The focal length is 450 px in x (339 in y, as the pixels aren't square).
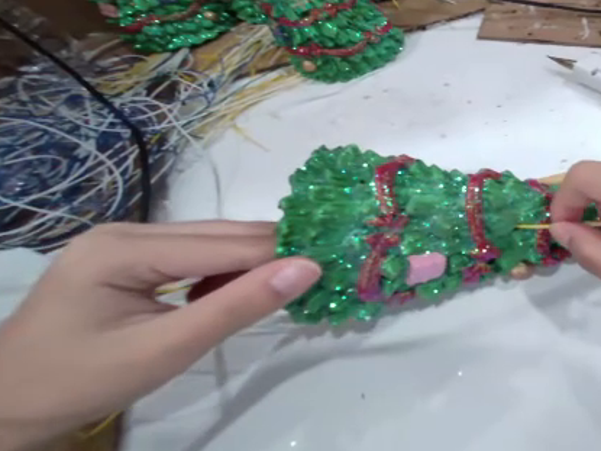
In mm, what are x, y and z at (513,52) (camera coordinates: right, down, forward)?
(147, -174, 310)

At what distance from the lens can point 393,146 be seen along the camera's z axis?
320mm

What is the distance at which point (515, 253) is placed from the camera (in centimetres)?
19.1

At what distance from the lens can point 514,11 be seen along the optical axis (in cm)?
31.8

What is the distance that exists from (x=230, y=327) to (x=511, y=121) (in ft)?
0.70

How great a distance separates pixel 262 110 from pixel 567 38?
25.9 cm

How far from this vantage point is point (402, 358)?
24.5 centimetres

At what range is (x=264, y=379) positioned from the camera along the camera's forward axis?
0.28 metres

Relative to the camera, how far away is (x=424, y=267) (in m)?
0.19

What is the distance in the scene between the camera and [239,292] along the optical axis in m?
0.18

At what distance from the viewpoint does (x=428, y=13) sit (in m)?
0.38

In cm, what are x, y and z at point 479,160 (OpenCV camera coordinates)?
(10.1, -4.9, 27.7)

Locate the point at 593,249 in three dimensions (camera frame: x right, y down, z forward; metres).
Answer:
(0.095, 0.017, 0.145)

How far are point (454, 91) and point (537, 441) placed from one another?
0.902ft

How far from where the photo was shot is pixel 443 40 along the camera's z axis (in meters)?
0.36
